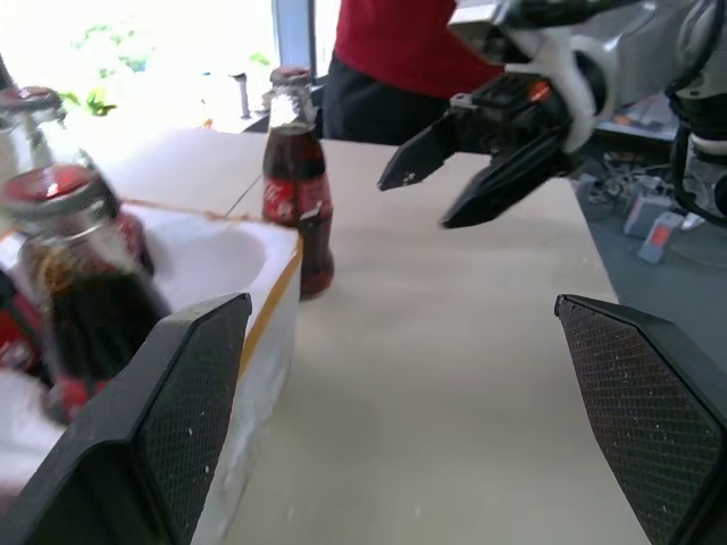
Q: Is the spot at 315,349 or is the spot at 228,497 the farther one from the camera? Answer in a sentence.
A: The spot at 315,349 is further.
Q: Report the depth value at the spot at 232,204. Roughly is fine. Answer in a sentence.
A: I'd say 51 cm.
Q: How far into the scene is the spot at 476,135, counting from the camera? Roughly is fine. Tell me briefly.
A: Close to 29 cm.
